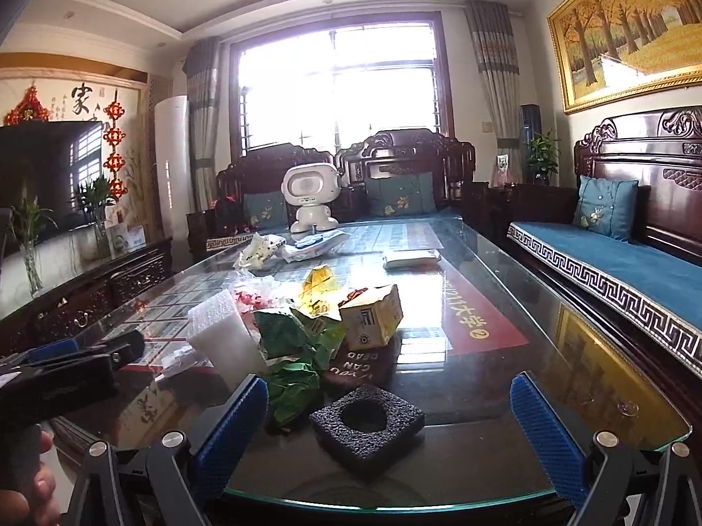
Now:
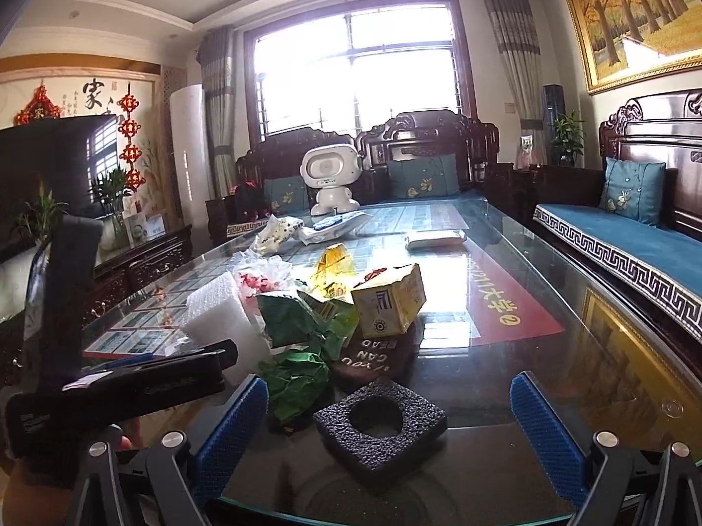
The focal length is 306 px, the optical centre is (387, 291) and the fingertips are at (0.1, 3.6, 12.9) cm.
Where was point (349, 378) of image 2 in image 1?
[338, 385]
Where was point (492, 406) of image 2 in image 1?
[462, 410]
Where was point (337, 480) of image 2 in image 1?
[330, 474]
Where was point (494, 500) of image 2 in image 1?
[469, 483]
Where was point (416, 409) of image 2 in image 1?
[398, 409]
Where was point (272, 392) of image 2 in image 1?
[270, 396]
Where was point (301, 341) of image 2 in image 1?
[292, 353]
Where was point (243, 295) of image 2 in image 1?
[239, 311]
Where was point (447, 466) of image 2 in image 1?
[426, 457]
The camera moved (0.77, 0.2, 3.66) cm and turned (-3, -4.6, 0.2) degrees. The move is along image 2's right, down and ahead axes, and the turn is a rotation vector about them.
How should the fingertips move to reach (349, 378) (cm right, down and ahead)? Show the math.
In image 1: (338, 385)
Lens distortion: too large to triangulate
Depth by eye ≈ 24.3 cm
Right of the camera ≈ -3.1 cm
Down from the camera ≈ 7.2 cm
Offset = (right, down, depth) - fingertips = (-3.1, 7.2, 24.3) - (0.1, 3.6, 12.9) = (-3.2, 3.6, 11.4) cm
Would closing now pinch that exact spot? no
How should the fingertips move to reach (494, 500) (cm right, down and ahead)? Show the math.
In image 1: (469, 483)
Lens distortion: too large to triangulate
Depth by eye ≈ 13.7 cm
Right of the camera ≈ 6.1 cm
Down from the camera ≈ 12.0 cm
Offset = (right, down, depth) - fingertips = (6.1, 12.0, 13.7) - (0.1, 3.6, 12.9) = (6.0, 8.4, 0.8) cm
Would closing now pinch that exact spot? no
